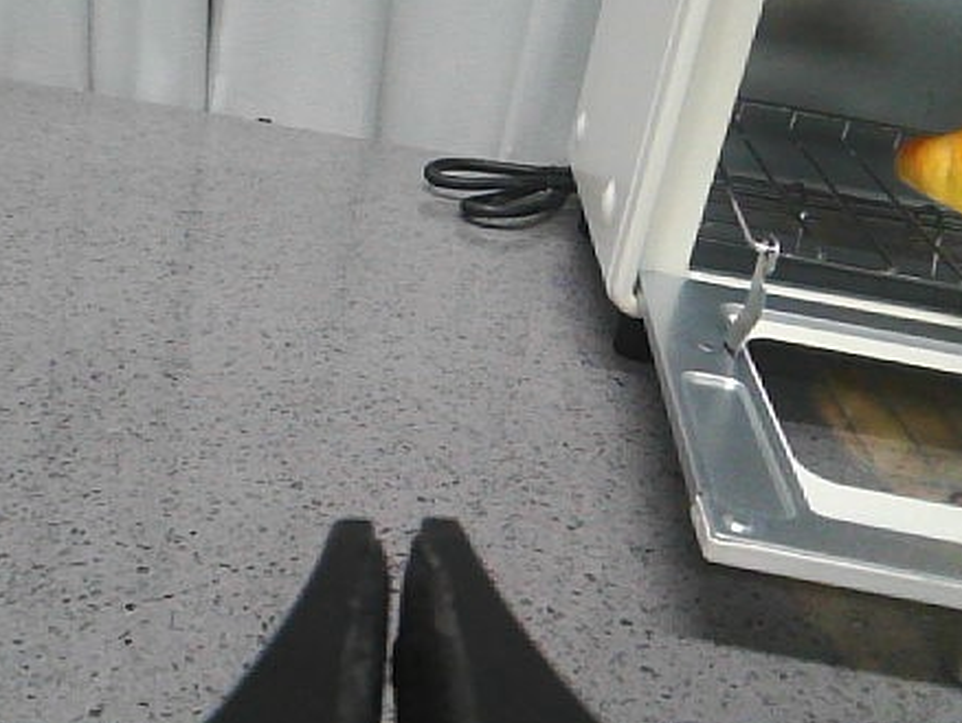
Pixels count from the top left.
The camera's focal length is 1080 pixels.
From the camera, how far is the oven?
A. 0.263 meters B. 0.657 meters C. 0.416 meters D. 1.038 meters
C
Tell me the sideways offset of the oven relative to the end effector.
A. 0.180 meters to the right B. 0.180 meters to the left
A
